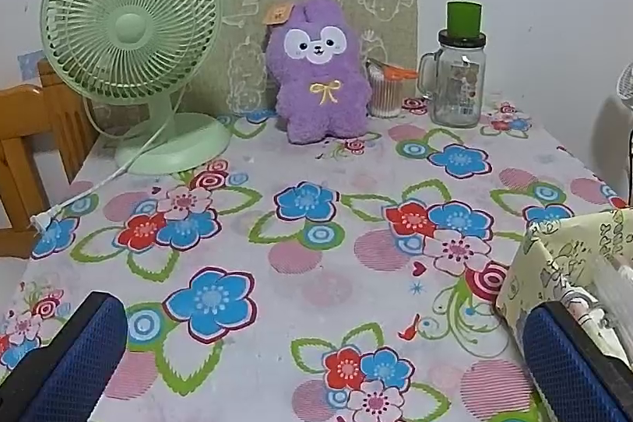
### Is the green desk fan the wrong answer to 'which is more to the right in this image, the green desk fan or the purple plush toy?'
yes

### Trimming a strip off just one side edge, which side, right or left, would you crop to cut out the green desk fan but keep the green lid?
left

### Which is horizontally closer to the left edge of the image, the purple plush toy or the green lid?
the purple plush toy

